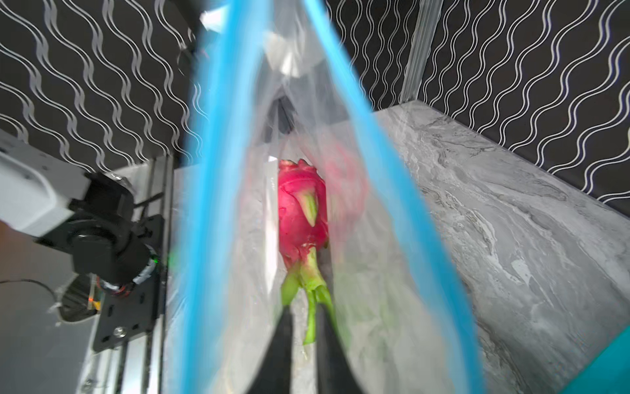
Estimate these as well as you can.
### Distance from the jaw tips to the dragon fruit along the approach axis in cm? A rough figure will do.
In the pointing direction, the distance still to close between the jaws and the dragon fruit is 16 cm.

